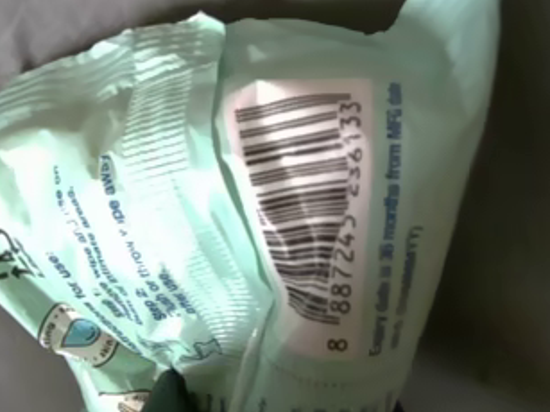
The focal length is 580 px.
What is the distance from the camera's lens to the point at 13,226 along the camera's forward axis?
0.261 feet

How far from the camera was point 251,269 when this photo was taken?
2.69 inches

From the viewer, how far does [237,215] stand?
2.60 inches

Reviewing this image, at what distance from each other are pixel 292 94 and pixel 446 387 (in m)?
0.06

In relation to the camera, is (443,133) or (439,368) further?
(439,368)

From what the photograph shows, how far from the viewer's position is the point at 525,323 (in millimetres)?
91

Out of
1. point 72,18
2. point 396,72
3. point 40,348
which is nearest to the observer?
point 396,72

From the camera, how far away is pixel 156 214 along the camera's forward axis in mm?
70

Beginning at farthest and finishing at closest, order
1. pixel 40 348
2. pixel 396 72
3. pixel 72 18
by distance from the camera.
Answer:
pixel 40 348, pixel 72 18, pixel 396 72

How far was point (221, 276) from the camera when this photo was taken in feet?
0.23

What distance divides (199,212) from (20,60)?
0.04 metres

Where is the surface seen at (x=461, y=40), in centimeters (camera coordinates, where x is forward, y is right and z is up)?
(6.4, 2.0, 1.8)

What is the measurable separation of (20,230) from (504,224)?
0.07 m

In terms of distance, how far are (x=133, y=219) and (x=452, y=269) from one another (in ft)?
0.16

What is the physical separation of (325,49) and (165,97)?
0.02 metres

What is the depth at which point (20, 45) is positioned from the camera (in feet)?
0.28

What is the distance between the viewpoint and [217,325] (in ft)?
0.24

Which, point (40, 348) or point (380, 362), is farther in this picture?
point (40, 348)

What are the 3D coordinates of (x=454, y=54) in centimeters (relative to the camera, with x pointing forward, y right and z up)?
(6.4, 1.9, 1.6)

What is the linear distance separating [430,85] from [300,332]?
1.18 inches

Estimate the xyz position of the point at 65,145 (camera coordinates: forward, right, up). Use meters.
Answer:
(0.073, -0.027, 0.008)

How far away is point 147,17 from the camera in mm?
80

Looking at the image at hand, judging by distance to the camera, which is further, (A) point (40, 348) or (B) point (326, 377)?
(A) point (40, 348)
